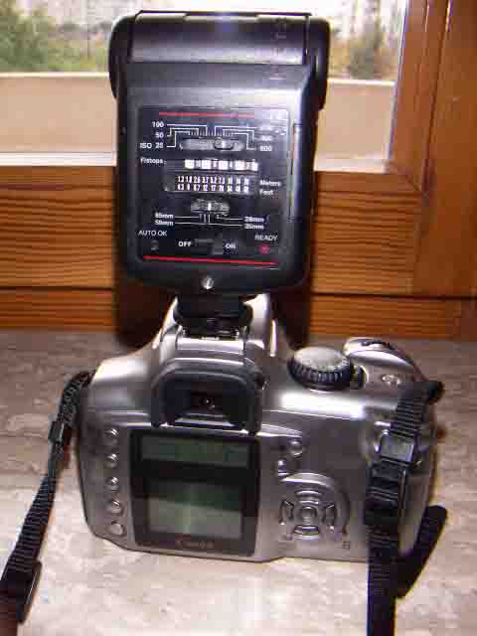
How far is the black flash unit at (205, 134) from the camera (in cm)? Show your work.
Opposite edges: (217, 12), (217, 292)
Physical size: about 11.0 cm
Size in the image = 292 - 12 = 280 px
Focal length: about 660 px
Distance = focal length * physical size / size in the image = 660 * 11.0 / 280 = 25.9 cm
